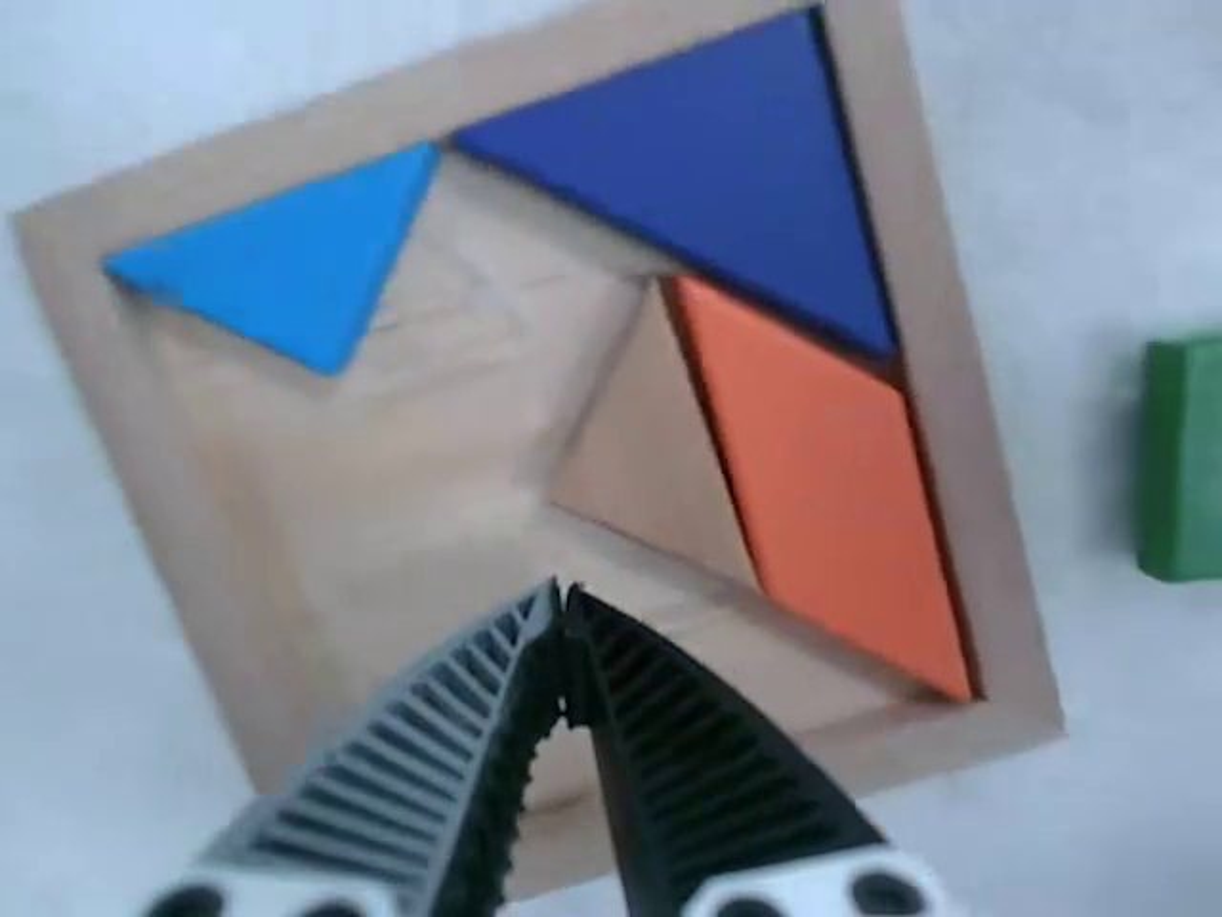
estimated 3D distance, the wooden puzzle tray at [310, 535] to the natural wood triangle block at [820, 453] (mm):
74
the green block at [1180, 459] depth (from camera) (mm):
116
